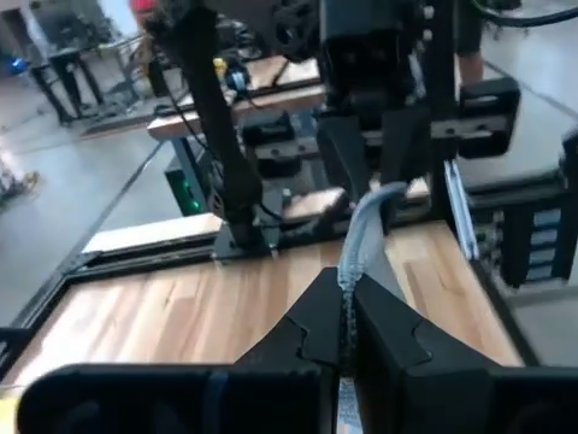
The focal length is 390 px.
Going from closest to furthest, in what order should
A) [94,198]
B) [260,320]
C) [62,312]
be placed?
1. [260,320]
2. [62,312]
3. [94,198]

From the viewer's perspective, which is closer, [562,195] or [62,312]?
[562,195]

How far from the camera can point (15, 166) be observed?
472.9cm

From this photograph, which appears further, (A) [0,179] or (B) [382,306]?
(A) [0,179]

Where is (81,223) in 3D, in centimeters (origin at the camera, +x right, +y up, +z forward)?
(-165.7, -5.4, 321.2)

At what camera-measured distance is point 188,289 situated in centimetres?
69.1

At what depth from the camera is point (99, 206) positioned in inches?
134.15

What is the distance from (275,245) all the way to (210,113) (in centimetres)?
25.1

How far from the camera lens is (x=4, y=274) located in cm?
283.1

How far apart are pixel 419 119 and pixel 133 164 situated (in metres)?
4.227

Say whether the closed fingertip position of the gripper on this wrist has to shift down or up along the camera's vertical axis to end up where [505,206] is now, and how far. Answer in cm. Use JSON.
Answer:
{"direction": "up", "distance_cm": 3.7}

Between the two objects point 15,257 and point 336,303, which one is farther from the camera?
point 15,257

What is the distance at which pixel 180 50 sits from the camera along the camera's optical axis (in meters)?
0.533

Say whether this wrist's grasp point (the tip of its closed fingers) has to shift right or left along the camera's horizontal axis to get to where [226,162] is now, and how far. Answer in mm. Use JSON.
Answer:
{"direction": "left", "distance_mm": 115}

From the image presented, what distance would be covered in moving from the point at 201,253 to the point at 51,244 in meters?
2.821

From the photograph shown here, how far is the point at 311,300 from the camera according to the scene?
0.081 meters

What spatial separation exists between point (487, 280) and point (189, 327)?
0.448 meters

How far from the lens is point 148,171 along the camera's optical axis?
378.7cm

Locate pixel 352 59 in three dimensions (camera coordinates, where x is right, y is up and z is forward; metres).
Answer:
(0.040, 0.099, 0.245)

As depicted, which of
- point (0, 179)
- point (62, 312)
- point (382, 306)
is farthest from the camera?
point (0, 179)

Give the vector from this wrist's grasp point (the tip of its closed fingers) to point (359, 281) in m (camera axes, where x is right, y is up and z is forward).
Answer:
(0.000, 0.005, -0.016)

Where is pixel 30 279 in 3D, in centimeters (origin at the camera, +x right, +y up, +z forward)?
(-172.1, -41.5, 269.2)

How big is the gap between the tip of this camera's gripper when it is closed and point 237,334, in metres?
0.497

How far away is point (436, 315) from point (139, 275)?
0.548m

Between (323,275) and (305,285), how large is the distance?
0.536 meters

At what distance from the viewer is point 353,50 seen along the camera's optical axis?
24.3cm

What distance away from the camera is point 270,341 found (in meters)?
0.065
